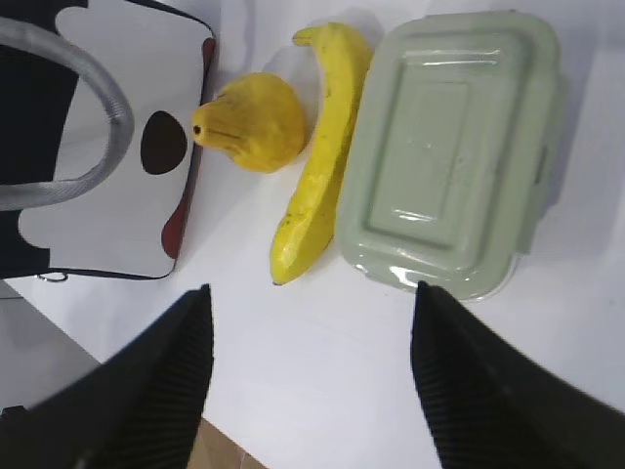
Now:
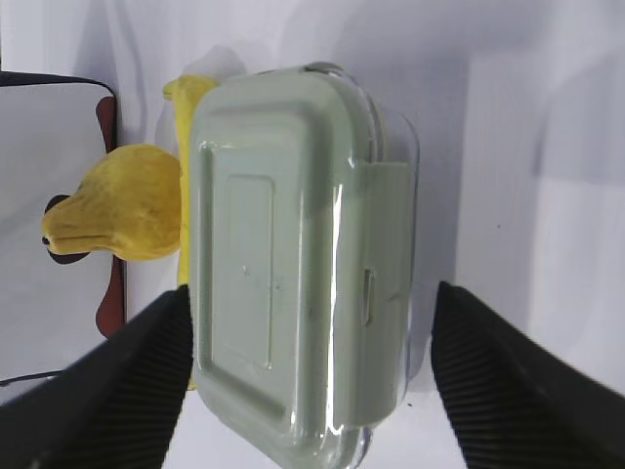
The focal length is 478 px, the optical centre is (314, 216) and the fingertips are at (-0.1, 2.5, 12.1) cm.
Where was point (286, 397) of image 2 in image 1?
[455, 236]
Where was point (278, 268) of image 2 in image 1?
[464, 145]
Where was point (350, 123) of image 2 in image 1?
[553, 44]
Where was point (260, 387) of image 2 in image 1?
[426, 234]
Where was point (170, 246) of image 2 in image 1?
[282, 162]
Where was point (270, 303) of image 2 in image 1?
[450, 172]
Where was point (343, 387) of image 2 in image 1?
[514, 222]
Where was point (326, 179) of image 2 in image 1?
[526, 80]
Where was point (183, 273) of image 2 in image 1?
[313, 175]
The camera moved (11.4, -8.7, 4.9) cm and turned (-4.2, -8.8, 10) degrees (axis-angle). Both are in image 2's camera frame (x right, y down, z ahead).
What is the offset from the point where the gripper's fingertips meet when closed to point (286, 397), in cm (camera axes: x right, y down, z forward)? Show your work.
Same point in image 1: (455, 236)
Lens distortion: small
Corrected for the turn = (455, 236) rotated by (4.2, 8.8, -10) degrees = (538, 168)
Disparity in x = 538 − 286 = 252 px
Pixels from centre = 538 − 314 = 224 px
Depth = (focal length × move right − pixels from centre × move ahead) / disparity = (478 × 11.4 − 224 × 4.9) / 252 = (5449.2 − 1097.6) / 252 = 4351.6 / 252 = 17.3 cm
Right of the camera = (x − centre x) × depth / focal length = (286 − 314) × 17.3 / 478 = -1.0 cm
Down from the camera = (y − centre y) × depth / focal length = (397 − 216) × 17.3 / 478 = 6.6 cm
Offset = (right, down, depth) − fingertips = (-1.0, 6.6, 17.3) − (-0.1, 2.5, 12.1) = (-0.9, 4.1, 5.2) cm
Between the fingers? no
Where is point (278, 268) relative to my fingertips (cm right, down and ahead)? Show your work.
Same point in image 1: (464, 145)
Lens distortion: small
Corrected for the turn = (464, 145) rotated by (4.2, 8.8, -10) degrees = (533, 69)
Disparity in x = 533 − 278 = 255 px
Pixels from centre = 533 − 314 = 219 px
Depth = (focal length × move right − pixels from centre × move ahead) / disparity = (478 × 11.4 − 219 × 4.9) / 255 = (5449.2 − 1073.1) / 255 = 4376.1 / 255 = 17.2 cm
Right of the camera = (x − centre x) × depth / focal length = (278 − 314) × 17.2 / 478 = -1.3 cm
Down from the camera = (y − centre y) × depth / focal length = (268 − 216) × 17.2 / 478 = 1.9 cm
Offset = (right, down, depth) − fingertips = (-1.3, 1.9, 17.2) − (-0.1, 2.5, 12.1) = (-1.2, -0.6, 5.1) cm
Between the fingers? no
